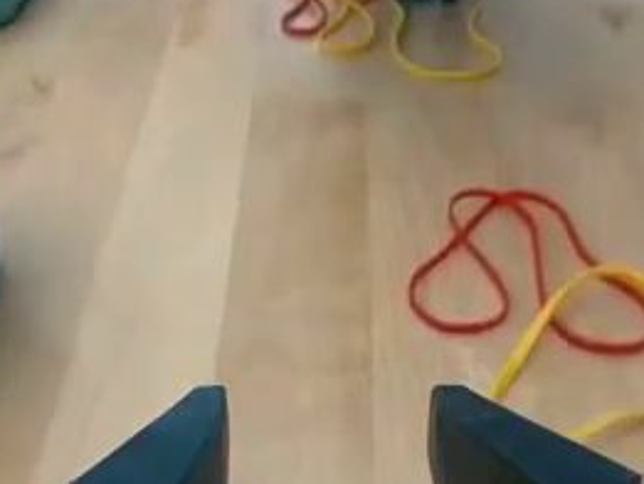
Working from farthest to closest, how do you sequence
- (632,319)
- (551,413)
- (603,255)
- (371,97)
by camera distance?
(371,97), (603,255), (632,319), (551,413)

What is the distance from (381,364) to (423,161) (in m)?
0.100

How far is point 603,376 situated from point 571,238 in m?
0.058

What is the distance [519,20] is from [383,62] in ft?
0.233

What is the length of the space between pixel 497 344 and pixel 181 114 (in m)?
0.170

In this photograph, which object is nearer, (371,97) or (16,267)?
(16,267)

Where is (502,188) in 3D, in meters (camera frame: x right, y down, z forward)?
(0.064, -0.019, 0.297)

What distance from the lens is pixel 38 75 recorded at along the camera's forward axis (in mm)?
369

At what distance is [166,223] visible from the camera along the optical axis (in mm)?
289

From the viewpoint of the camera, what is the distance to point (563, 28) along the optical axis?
0.380m

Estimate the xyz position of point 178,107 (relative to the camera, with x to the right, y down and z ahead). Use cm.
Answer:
(-6.2, -5.7, 34.5)

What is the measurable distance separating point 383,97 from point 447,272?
10.6 cm

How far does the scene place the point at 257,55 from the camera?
1.225 ft

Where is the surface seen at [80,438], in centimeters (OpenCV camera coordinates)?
(-6.9, 5.6, 22.1)

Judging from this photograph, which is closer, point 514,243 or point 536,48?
point 514,243

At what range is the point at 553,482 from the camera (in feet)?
0.249

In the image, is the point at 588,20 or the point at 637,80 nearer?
the point at 637,80

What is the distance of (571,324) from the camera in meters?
0.248

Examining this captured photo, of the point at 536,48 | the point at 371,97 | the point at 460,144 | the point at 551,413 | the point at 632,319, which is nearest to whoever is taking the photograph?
the point at 551,413

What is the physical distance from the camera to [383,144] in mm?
319

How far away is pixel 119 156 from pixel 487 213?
14.5 cm

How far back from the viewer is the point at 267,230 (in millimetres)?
284

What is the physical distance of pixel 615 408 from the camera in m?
0.225
